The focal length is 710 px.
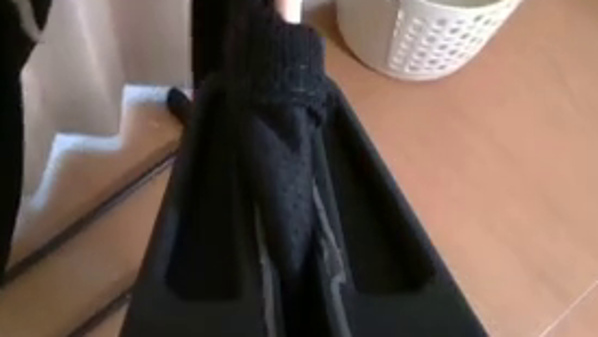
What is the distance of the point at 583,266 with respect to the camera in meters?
1.414

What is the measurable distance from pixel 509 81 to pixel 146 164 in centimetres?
78.6

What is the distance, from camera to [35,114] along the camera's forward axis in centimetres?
115.9

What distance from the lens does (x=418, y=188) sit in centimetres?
142.5

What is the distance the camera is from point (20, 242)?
1.285 metres

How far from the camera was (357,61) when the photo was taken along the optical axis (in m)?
1.523

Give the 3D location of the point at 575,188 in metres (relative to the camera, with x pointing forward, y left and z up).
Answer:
(1.475, -0.539, -0.034)

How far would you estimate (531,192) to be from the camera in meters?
1.461

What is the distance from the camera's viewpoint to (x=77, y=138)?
1375 mm

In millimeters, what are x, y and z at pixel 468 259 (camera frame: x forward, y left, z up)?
(1387, -311, -167)

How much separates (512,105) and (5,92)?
1182 mm

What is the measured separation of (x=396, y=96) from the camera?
59.25 inches

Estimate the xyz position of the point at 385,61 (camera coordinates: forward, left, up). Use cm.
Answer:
(144.2, -17.0, 21.7)

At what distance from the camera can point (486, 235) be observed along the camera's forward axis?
4.629 ft
